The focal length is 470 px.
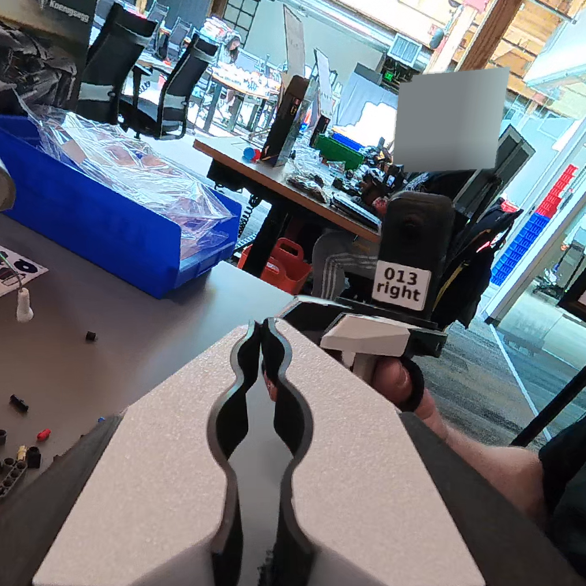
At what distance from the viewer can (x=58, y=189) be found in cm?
55.2

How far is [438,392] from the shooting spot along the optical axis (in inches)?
103.87

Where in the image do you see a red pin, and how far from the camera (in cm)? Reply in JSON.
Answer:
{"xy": [44, 434], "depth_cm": 31.3}

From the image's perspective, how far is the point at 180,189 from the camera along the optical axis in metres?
0.62

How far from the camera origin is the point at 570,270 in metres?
4.04

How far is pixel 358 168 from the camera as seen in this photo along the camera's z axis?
118.44 inches

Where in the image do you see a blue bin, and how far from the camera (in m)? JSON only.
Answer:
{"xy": [96, 209], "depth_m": 0.549}

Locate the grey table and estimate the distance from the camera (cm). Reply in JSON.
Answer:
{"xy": [186, 317], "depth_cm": 56.8}

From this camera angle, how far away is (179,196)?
60.3 centimetres

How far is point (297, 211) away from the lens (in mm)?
1818

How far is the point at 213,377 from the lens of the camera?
103 mm
